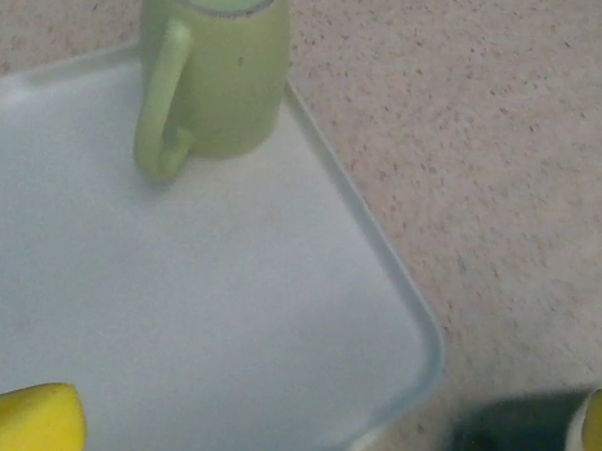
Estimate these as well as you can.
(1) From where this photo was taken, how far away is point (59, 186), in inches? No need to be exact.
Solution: 11
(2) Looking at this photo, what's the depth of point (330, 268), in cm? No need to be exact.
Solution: 30
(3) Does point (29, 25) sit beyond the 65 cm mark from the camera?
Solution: Nope
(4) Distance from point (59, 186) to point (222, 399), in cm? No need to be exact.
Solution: 15
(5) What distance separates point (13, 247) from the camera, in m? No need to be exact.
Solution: 0.27
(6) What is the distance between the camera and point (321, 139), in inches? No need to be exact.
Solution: 13
